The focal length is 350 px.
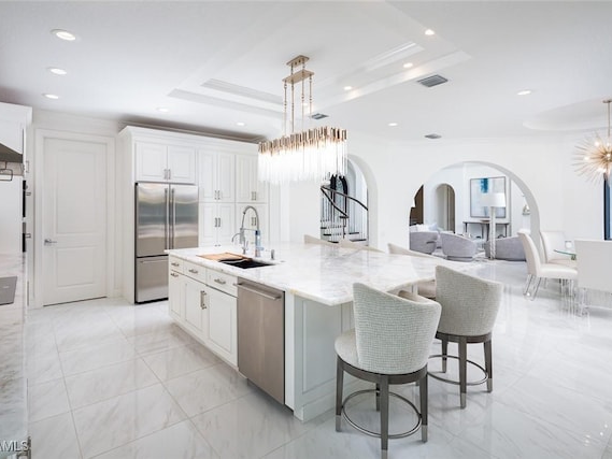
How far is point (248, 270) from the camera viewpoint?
262cm

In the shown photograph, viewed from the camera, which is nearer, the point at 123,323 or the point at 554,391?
the point at 554,391

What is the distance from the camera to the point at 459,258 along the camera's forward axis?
850cm

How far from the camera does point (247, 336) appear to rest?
97.7 inches

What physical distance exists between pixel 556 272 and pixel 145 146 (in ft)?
19.6

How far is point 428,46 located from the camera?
293cm

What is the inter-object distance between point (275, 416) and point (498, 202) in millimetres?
8605

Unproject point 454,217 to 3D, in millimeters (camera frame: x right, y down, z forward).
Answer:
(5103, -409, 12060)

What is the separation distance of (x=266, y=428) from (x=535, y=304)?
431cm

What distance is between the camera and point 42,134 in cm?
448

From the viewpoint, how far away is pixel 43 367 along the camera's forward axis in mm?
2845

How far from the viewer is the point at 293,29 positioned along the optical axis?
2725 millimetres

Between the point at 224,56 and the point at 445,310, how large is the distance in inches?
104

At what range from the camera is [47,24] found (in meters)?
2.38

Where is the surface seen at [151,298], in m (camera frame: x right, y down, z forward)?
(-2.17, 0.96, 4.82)

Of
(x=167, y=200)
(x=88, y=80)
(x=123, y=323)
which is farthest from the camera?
(x=167, y=200)

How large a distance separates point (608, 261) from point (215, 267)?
14.5 feet

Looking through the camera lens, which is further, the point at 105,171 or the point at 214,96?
the point at 105,171

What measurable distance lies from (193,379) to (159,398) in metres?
0.30

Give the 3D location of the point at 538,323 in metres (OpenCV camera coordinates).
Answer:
(2.67, 1.08, 4.05)

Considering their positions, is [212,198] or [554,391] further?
[212,198]

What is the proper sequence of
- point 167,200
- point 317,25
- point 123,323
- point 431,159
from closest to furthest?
point 317,25, point 123,323, point 167,200, point 431,159

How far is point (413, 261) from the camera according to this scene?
299 cm
